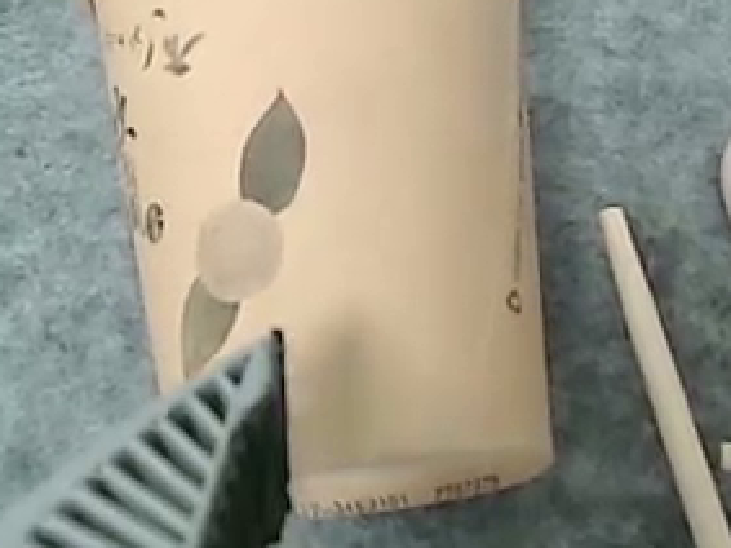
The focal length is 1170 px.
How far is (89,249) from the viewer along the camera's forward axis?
0.218 meters

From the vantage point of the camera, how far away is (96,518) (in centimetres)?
10.4

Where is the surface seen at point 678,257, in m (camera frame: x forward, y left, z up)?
(0.217, -0.058, 0.003)

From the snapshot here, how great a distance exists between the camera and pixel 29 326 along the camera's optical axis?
21.4cm

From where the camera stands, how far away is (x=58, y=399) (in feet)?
0.688

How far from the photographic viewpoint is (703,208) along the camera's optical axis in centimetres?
22.0

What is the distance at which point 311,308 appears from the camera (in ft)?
0.514

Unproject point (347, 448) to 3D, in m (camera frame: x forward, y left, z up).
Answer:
(0.156, 0.002, -0.023)

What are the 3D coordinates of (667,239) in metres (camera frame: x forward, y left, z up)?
(0.218, -0.056, 0.006)

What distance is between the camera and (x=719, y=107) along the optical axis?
22.4cm

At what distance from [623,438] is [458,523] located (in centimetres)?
3.3

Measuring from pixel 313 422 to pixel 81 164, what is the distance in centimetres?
9.0

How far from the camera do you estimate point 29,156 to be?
0.725 ft

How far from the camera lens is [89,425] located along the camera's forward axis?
210 millimetres
